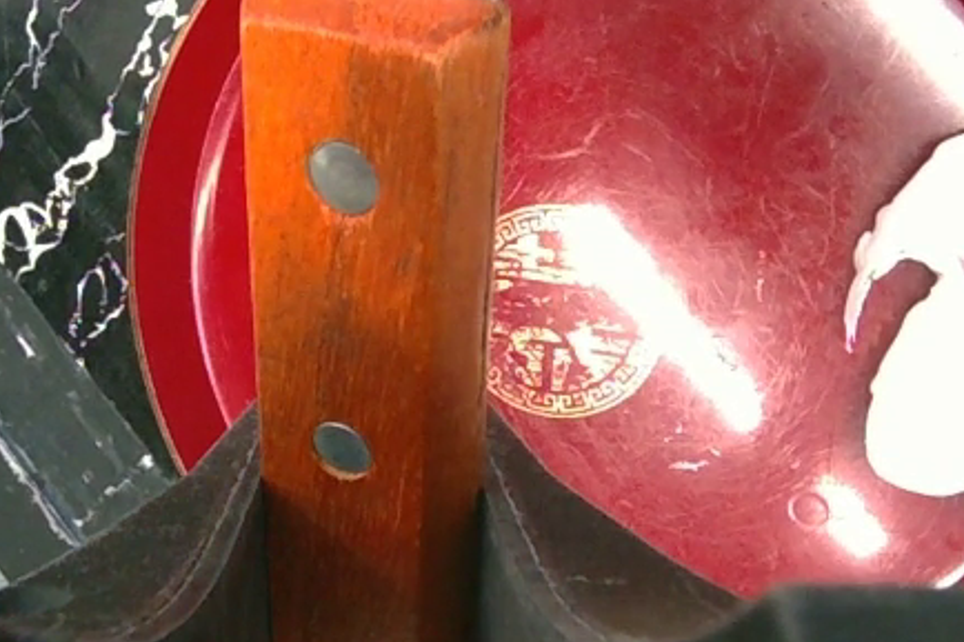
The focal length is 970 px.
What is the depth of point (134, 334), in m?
0.355
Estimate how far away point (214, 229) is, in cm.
35.6
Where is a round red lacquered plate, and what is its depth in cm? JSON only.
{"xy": [780, 23], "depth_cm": 26.4}
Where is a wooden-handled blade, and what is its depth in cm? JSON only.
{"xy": [374, 58], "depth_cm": 7.6}
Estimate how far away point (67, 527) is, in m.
0.433
